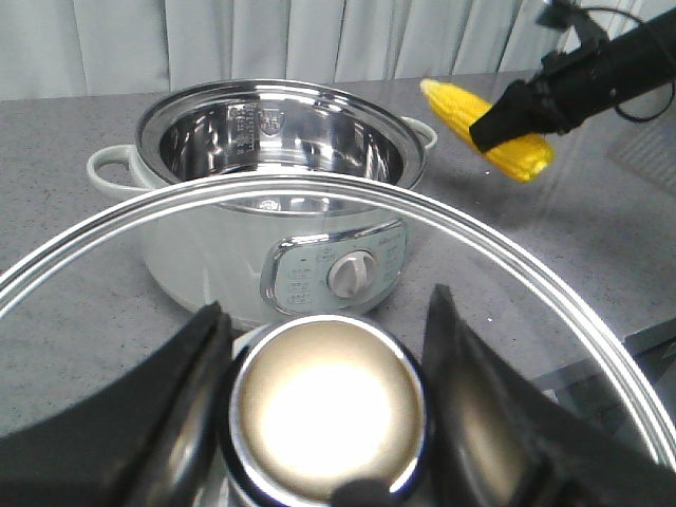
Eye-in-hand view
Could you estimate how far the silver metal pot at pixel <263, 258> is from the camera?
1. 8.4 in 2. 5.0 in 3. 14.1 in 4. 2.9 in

3

